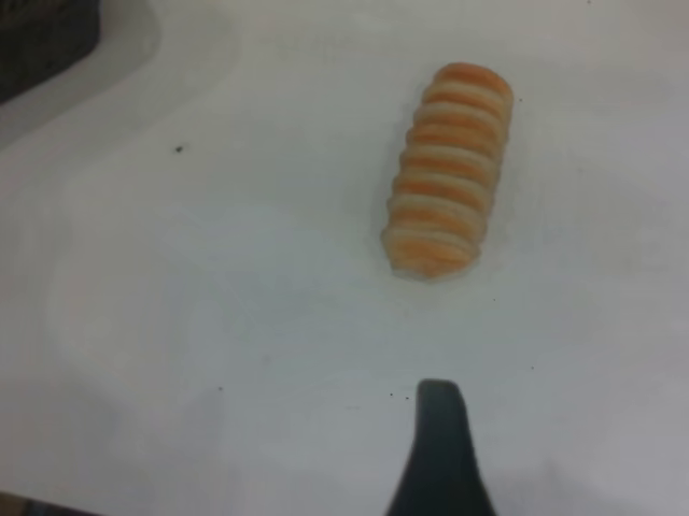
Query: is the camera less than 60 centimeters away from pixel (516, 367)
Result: Yep.
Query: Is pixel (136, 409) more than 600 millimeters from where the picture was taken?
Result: Nope.
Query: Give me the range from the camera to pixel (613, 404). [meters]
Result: 0.391 meters.
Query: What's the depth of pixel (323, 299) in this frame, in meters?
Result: 0.428 meters.
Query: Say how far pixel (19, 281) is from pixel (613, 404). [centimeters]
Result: 39.1 centimeters.
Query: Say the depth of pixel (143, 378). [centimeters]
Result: 42.1 centimeters.
